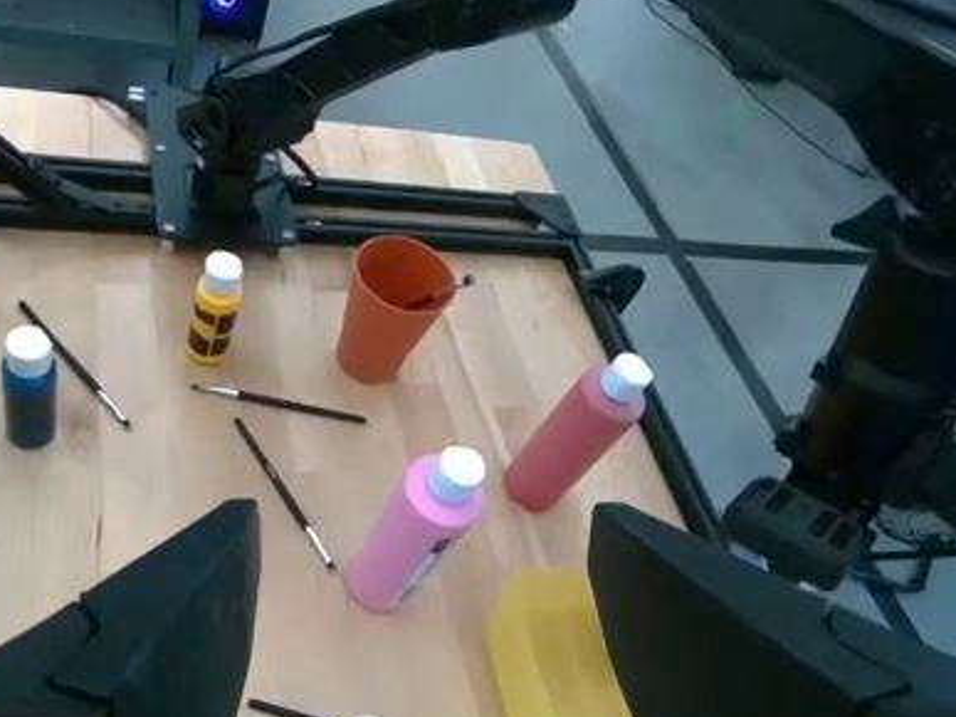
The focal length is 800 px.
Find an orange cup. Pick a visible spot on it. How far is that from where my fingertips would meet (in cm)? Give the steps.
Where the fingertips would meet: pixel (437, 536), depth ≈ 10.9 cm
Orange cup: pixel (398, 268), depth ≈ 65.1 cm
Ahead = object depth - fingertip depth = 65.1 - 10.9 = 54.2 cm
Right of the fingertips ≈ 2.1 cm
Down from the fingertips ≈ -12.5 cm
Total distance = √(ahead² + right² + down²) = √(54.2² + 2.1² + (-12.5)²) = 55.7 cm
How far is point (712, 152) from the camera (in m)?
2.90
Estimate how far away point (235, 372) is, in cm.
65.1
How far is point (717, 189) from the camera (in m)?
2.75
